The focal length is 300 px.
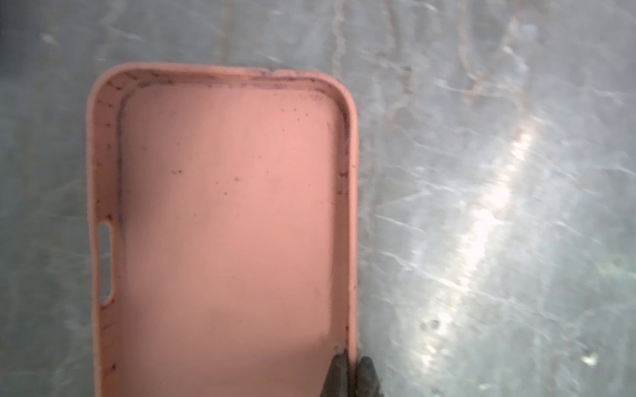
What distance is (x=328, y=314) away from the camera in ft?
0.32

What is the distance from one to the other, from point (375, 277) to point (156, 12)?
10.2cm

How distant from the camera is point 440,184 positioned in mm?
95

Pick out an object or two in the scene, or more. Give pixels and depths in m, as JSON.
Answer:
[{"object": "salmon-pink phone case", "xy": [226, 237], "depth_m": 0.098}, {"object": "marbled worktop", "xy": [565, 169], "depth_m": 0.092}]

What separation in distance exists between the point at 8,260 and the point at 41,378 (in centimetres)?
3.6

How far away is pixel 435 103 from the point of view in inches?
3.67

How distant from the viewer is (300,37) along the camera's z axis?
0.309 ft

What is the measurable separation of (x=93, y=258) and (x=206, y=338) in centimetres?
4.1

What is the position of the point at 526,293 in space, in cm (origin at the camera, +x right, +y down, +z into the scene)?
(7.4, 3.1, 9.5)

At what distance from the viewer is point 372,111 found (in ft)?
0.31

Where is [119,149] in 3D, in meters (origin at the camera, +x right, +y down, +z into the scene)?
(-0.060, -0.014, 0.099)

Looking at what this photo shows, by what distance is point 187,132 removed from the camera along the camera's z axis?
3.82 inches

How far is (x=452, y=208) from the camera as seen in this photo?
3.73 inches

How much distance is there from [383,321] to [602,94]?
0.10 metres

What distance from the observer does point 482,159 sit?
9.3 centimetres
